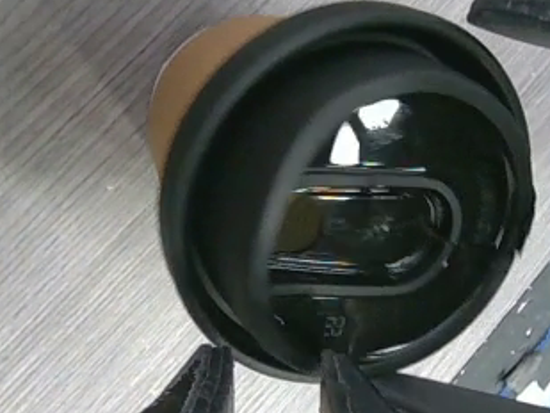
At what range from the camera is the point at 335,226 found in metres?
0.15

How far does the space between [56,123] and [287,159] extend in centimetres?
10.6

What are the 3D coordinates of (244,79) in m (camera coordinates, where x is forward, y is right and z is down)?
(0.135, -0.006, -0.024)

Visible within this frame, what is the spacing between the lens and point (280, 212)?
0.13m

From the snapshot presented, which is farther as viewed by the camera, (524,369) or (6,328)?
(524,369)

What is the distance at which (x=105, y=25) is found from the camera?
0.21 m

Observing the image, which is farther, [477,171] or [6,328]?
[6,328]

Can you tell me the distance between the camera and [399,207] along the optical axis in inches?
5.99

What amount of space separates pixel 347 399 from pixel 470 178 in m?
0.07

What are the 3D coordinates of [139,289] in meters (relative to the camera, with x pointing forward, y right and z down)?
(0.245, -0.047, 0.029)

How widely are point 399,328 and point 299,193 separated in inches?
1.69

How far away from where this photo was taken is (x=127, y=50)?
215mm

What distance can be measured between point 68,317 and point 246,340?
0.10 metres

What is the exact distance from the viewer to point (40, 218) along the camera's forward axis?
0.701ft

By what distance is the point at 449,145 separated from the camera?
0.493 feet

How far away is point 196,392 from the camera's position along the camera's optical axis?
11.1 cm

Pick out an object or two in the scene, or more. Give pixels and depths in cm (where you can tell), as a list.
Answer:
- black sip lid [342,198]: 14.6 cm
- brown kraft cup [186,75]

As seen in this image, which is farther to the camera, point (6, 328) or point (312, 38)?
point (6, 328)
